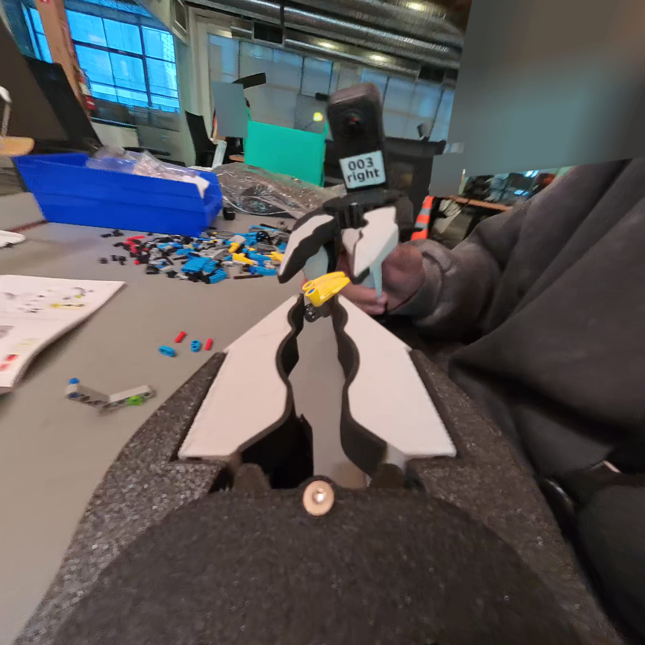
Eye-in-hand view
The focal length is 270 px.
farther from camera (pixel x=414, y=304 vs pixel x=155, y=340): pixel x=414, y=304
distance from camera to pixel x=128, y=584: 4.1 centimetres
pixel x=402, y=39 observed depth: 450.1 centimetres
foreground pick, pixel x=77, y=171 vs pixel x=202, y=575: pixel x=202, y=575
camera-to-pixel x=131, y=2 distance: 412.3 centimetres
